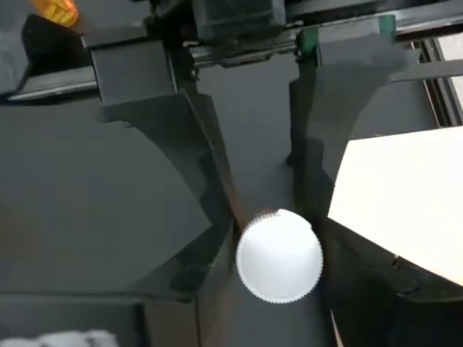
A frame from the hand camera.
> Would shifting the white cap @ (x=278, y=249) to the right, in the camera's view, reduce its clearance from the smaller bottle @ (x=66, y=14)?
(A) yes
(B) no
(B) no
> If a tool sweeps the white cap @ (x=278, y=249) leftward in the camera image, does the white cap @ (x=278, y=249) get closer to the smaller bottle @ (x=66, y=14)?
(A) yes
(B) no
(A) yes
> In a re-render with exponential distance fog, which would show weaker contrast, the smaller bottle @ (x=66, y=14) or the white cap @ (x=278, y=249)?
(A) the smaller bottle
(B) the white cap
(A) the smaller bottle
